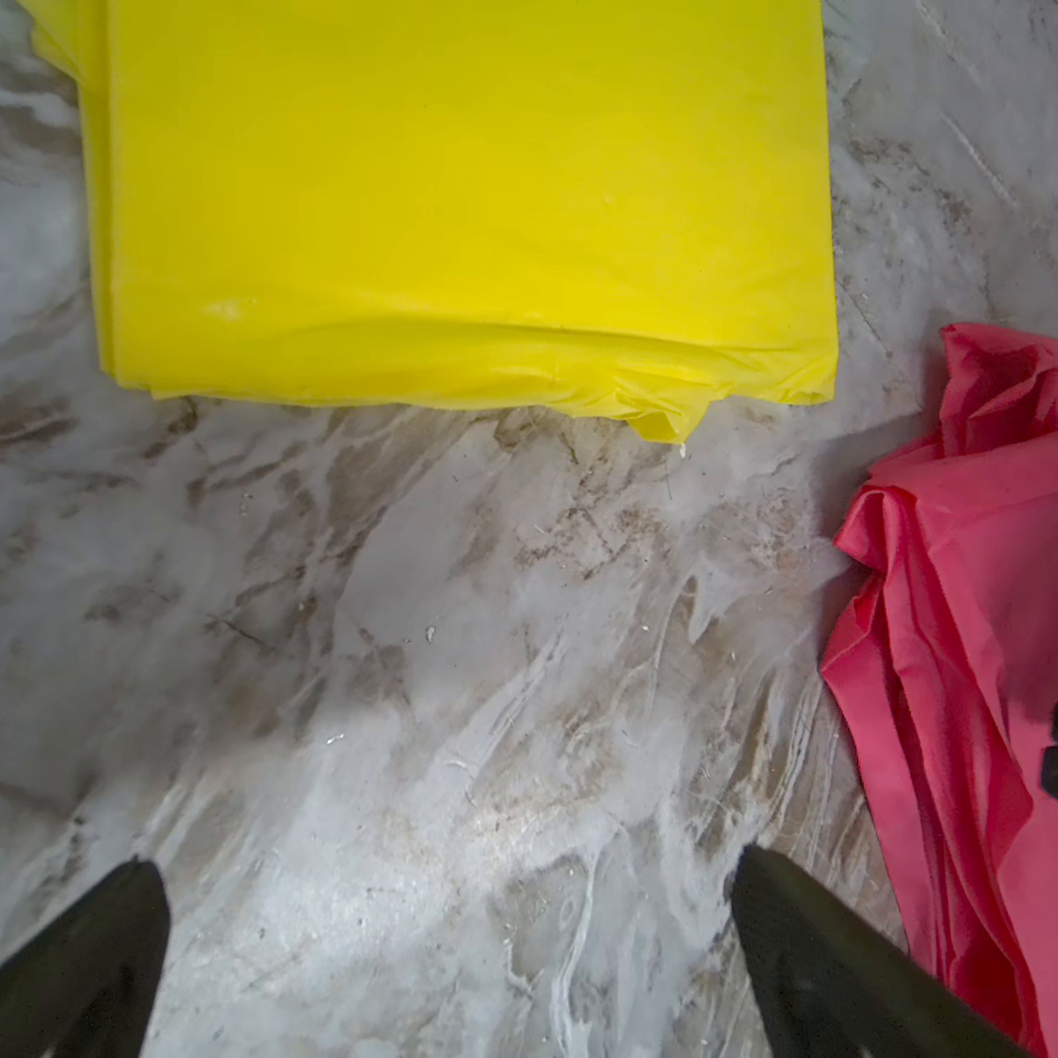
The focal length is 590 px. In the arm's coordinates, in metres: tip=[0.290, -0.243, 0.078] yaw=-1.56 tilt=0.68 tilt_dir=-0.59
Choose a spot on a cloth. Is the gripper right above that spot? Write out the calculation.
Cloth: pixel (488, 204)
Where the gripper would land: (349, 772)
Gap right in the image: about 0.031 m
Gap up in the image: about 0.140 m
Image right, in the arm's axes = (cos(yaw), sin(yaw)) = (cos(-1.56), sin(-1.56)) = (0.011, -1.000)
Image up, in the arm's axes = (-sin(yaw), cos(yaw)) = (1.000, 0.011)
Move = gap right * image right + gap up * image up = 0.031 * (0.011, -1.000) + 0.140 * (1.000, 0.011) = (0.140, -0.029) m
New position = tip + move = (0.290, -0.243) + (0.140, -0.029) = (0.430, -0.272) m
Length of the move = sqrt(0.140^2 + (-0.029)^2) = 0.143 m
Lined up (within 0.02 m)? 0.143 >= 0.02, so no
